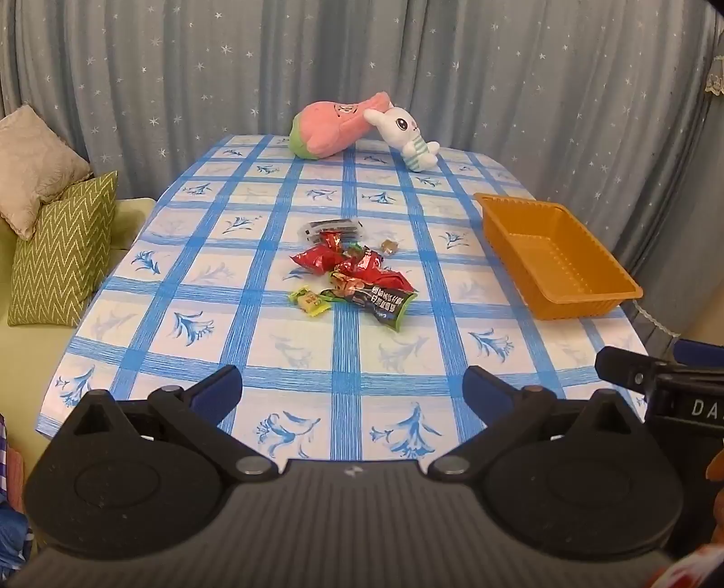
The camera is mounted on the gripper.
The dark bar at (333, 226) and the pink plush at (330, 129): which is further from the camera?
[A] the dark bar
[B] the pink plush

[B]

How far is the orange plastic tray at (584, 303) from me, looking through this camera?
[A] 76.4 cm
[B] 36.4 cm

[B]

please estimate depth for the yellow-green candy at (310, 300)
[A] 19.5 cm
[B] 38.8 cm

[B]

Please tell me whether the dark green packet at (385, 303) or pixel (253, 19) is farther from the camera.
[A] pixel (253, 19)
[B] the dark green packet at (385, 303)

[A]

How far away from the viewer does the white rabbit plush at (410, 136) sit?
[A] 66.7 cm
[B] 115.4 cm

[A]

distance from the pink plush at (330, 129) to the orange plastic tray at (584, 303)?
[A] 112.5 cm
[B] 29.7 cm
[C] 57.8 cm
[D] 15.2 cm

[C]

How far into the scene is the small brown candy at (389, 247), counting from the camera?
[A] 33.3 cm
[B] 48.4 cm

[B]

